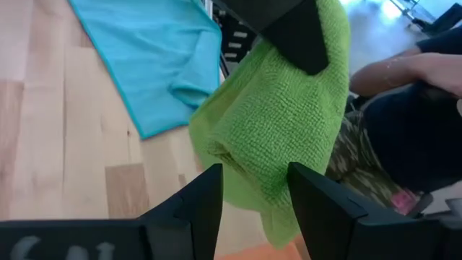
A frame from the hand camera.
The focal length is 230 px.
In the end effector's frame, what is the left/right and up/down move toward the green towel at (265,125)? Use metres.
right 0.005 and up 0.021
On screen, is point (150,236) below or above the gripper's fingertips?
Below.
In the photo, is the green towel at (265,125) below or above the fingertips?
Above.
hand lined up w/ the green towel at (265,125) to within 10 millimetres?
No.
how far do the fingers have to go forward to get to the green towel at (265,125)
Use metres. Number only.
0.007
